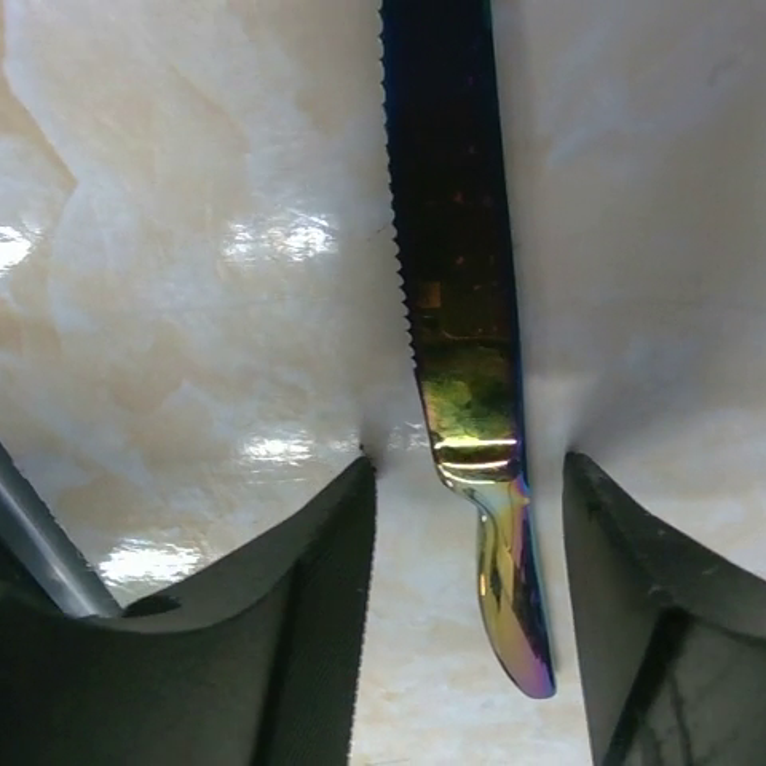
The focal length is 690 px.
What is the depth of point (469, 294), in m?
0.116
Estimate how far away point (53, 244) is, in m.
0.114
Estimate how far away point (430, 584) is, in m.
0.181
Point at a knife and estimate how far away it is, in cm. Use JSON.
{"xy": [442, 123], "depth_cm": 9.8}
